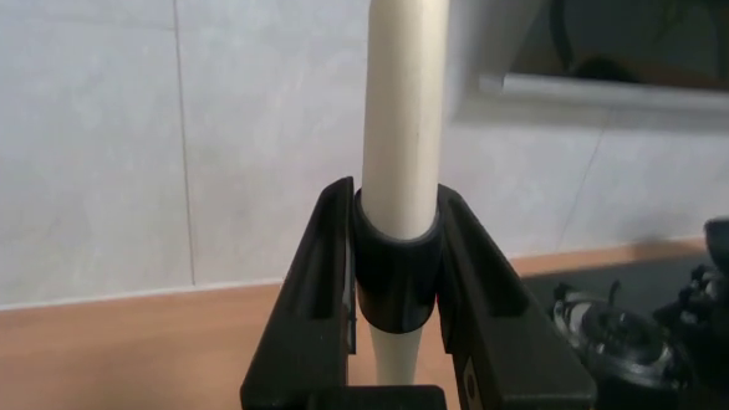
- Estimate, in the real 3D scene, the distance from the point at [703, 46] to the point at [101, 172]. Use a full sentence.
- The actual distance between the point at [703, 46] and the point at [101, 172] is close to 39.2 in.
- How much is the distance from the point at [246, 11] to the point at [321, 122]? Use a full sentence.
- The point at [246, 11] and the point at [321, 122] are 7.3 in apart.
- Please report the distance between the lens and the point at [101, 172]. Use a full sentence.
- The point at [101, 172] lies at roughly 21.9 in from the camera.
